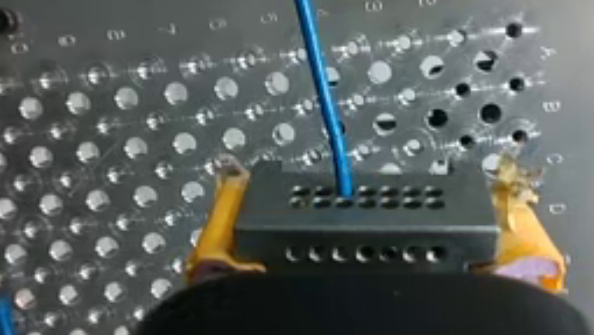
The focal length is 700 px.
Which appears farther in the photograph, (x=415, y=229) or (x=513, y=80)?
(x=513, y=80)

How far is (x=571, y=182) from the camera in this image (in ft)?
0.919

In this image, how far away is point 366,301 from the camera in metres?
0.084

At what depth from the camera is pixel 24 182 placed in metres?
0.306

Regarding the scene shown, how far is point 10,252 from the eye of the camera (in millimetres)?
313

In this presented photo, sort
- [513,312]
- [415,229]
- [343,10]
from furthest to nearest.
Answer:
1. [343,10]
2. [415,229]
3. [513,312]

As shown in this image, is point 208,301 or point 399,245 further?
point 399,245

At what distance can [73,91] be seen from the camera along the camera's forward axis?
0.293 metres

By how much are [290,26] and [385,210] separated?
173mm

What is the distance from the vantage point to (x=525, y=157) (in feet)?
0.921

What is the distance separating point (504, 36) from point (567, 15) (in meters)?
0.026

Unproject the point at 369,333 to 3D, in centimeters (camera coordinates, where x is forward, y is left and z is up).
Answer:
(7.9, -0.8, -1.9)

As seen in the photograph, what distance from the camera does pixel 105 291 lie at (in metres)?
0.311

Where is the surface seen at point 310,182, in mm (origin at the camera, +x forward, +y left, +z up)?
(123, -2, -3)

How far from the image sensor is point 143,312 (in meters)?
0.312

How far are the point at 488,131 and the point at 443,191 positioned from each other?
173 mm

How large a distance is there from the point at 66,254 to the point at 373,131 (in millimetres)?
141

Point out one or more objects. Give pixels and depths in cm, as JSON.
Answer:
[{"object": "connector", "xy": [357, 217], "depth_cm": 11.2}]
